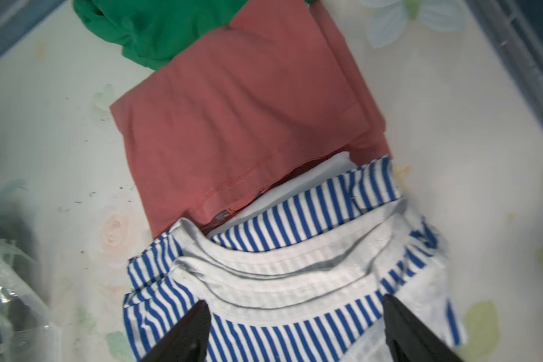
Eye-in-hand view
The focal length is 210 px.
[request] State the lateral offset of the red cloth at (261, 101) with respect to the gripper tips. [centimetres] No need to be exact. Digits only. Positive means right.
[reply] -3
[request] From the gripper's perspective, how far above or below its aim is the red cloth? [centimetres] No need to be exact. Digits only. Positive means up.
[reply] 7
